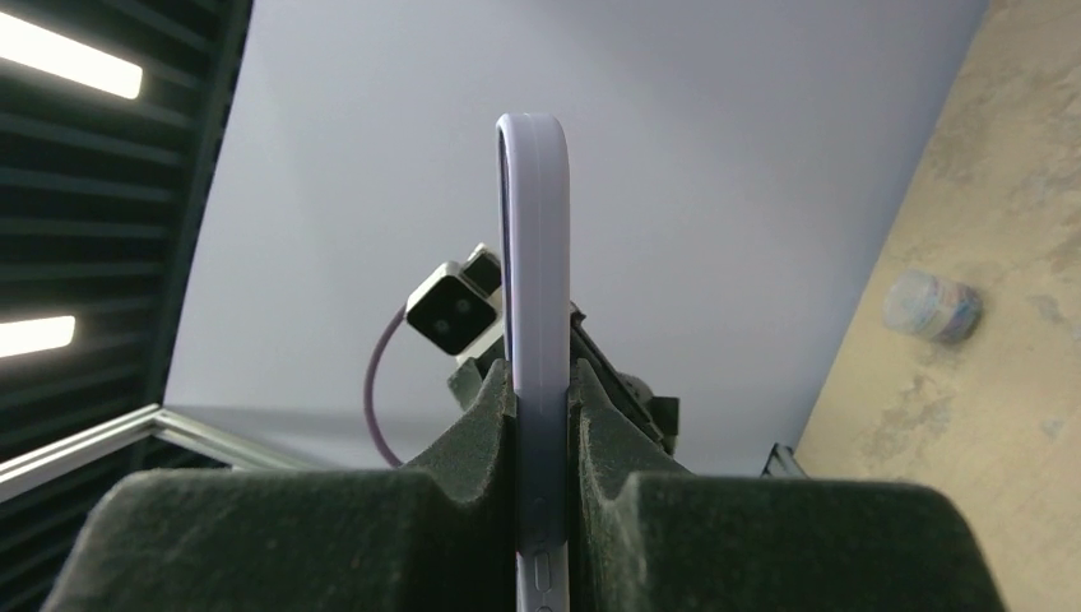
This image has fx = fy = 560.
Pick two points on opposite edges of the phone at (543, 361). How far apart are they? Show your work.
Actual span ≈ 1.2 cm
Edge pixels: (510, 363), (568, 361)
Span in the image = √((568 - 510)² + (363 - 361)²) = 58 px
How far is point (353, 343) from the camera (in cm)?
82.9
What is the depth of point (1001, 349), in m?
0.437
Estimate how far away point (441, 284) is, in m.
0.308
